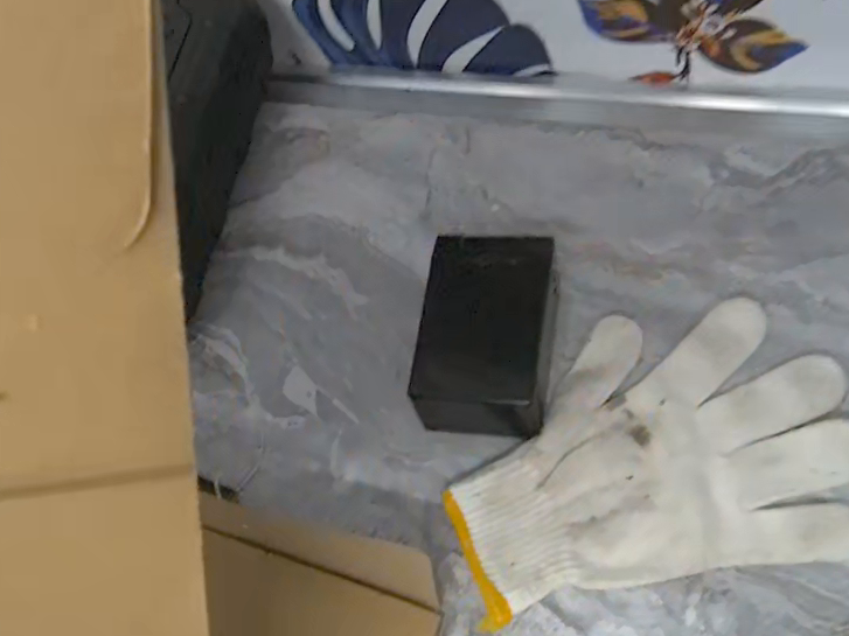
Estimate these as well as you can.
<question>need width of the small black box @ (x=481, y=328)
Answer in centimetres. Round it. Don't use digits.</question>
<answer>Eight centimetres</answer>
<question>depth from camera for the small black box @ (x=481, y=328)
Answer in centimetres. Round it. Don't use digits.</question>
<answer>Forty-four centimetres</answer>
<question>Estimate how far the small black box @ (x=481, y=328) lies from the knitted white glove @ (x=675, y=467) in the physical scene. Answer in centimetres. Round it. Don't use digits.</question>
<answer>Twelve centimetres</answer>
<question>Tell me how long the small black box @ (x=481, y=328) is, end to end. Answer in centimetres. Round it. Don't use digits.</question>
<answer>Eleven centimetres</answer>
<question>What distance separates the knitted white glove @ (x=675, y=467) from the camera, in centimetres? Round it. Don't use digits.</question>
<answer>Forty-one centimetres</answer>
